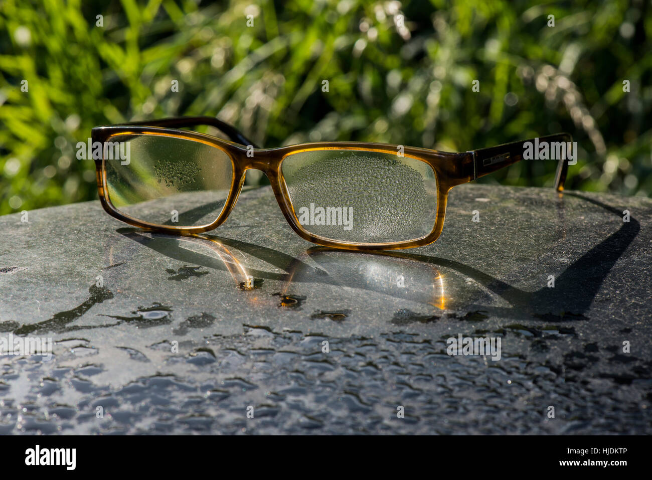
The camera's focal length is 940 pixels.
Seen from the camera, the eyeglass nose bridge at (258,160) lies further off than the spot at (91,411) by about 4.5 inches.
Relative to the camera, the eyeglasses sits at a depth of 13.3 inches.
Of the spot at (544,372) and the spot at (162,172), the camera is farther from the spot at (162,172).
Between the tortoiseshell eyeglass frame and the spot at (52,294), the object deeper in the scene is the tortoiseshell eyeglass frame.
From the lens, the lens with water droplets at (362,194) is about 12.8 inches away.
